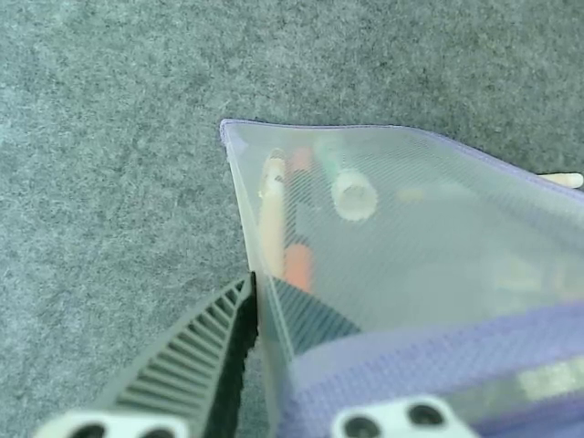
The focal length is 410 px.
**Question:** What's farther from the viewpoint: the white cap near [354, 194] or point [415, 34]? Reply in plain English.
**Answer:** Point [415, 34] lies farther out.

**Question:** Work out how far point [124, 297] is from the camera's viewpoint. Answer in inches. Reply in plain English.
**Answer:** The camera is 9.8 in from point [124, 297].

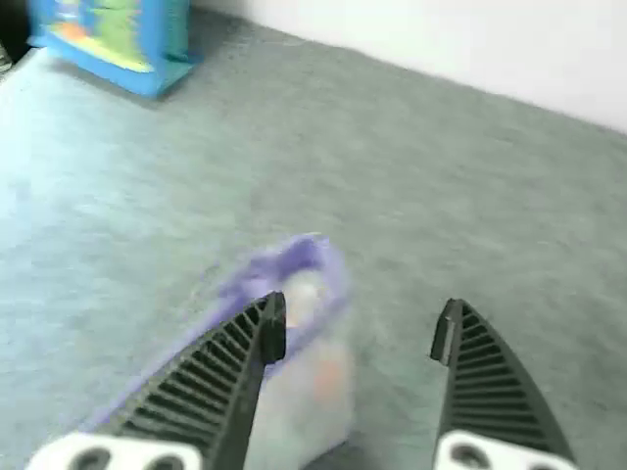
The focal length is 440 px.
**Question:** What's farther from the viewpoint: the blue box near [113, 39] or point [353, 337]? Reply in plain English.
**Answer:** The blue box near [113, 39] lies farther out.

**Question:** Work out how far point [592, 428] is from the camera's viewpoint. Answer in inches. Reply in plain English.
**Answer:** The camera is 11.7 in from point [592, 428].

